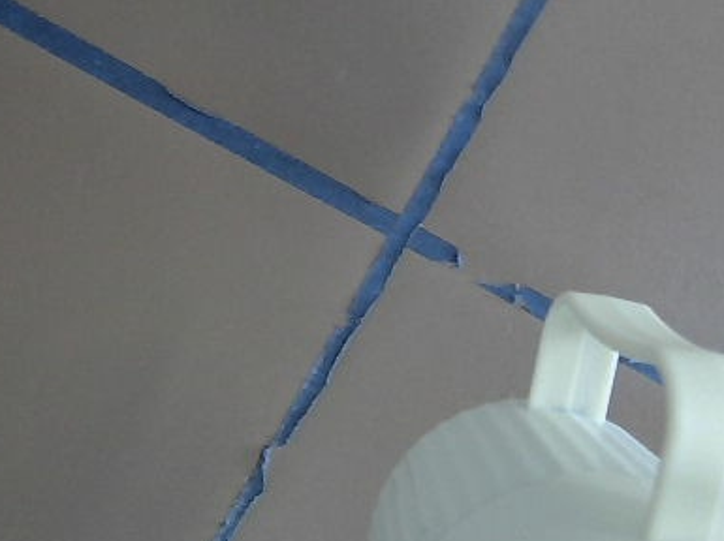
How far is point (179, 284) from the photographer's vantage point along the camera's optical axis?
1.116 feet

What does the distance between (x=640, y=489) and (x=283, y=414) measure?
0.734 feet

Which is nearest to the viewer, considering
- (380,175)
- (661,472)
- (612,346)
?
(661,472)

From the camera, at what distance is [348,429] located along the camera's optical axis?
14.55 inches

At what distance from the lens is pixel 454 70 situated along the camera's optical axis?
345 millimetres

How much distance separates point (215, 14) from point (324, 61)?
4.4 centimetres

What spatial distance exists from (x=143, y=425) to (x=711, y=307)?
25.2 centimetres

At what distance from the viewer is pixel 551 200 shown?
36.6 centimetres

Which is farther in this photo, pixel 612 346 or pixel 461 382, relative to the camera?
pixel 461 382

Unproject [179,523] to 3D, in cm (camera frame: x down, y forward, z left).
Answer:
(10.6, 36.2, 7.6)

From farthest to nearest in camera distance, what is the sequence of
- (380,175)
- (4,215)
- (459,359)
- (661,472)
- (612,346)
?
(459,359) → (380,175) → (4,215) → (612,346) → (661,472)

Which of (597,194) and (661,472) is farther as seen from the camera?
(597,194)

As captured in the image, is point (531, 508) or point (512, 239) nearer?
point (531, 508)

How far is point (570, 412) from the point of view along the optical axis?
0.687 ft

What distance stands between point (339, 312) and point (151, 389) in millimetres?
81

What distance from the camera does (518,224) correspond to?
36.5 cm

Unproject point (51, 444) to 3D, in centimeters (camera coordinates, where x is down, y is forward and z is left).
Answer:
(6.9, 34.3, 12.3)

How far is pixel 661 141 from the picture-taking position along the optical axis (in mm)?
371

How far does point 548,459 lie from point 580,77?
8.91 inches

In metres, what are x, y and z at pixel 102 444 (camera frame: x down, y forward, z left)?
(0.070, 0.348, 0.104)

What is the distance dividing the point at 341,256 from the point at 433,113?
67 mm

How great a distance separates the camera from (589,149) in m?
0.365

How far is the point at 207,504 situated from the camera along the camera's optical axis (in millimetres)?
363
